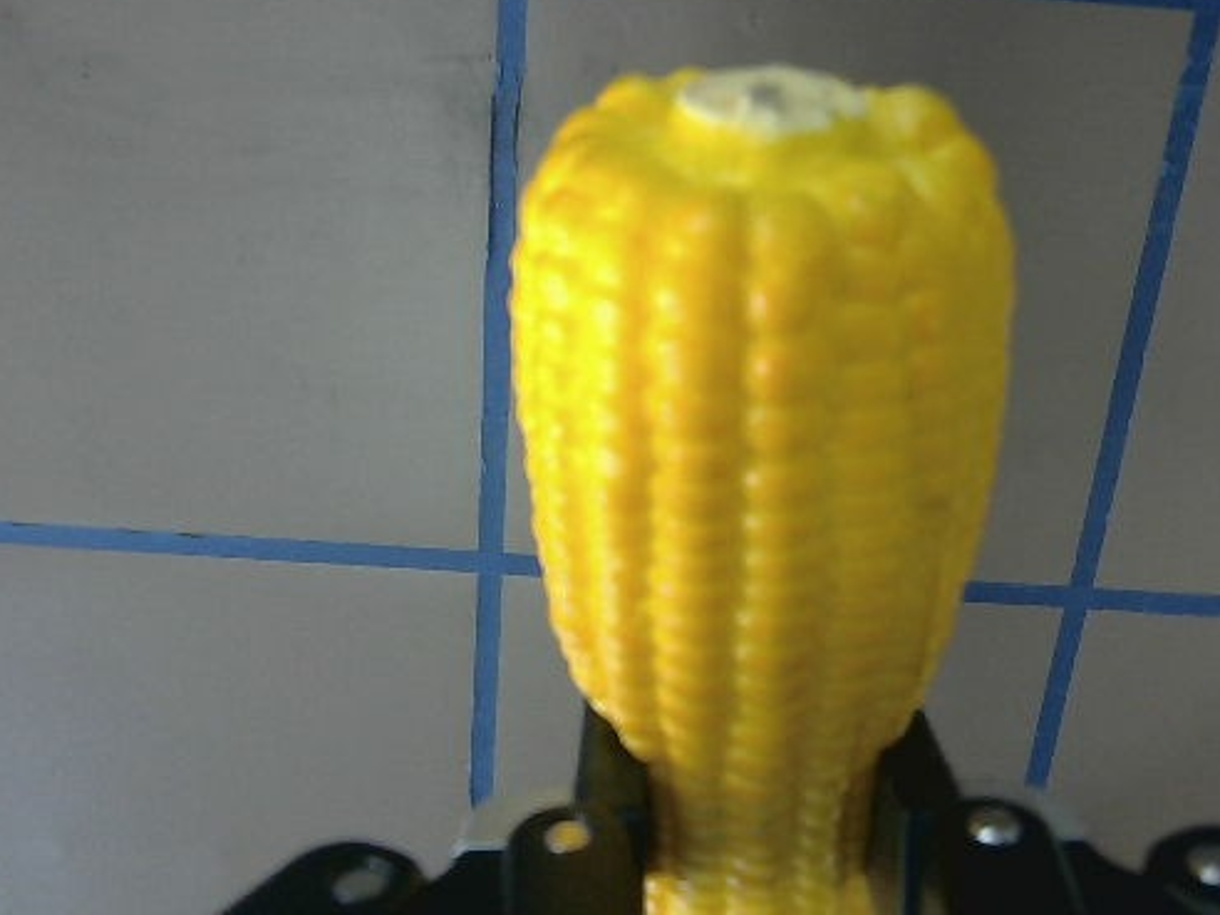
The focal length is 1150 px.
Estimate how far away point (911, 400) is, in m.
0.110
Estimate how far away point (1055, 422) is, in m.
0.446
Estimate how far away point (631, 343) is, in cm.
10.7
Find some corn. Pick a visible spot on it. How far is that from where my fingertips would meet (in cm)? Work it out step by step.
Where the fingertips would meet: at (742, 735), depth ≈ 16.0 cm
Corn: at (760, 306), depth ≈ 10.3 cm
Ahead = object depth − fingertip depth = 10.3 − 16.0 = -5.7 cm
Right of the fingertips ≈ -0.3 cm
Down from the fingertips ≈ -6.0 cm
Total distance = √(ahead² + right² + down²) = √((-5.7)² + (-0.3)² + (-6.0)²) = 8.3 cm
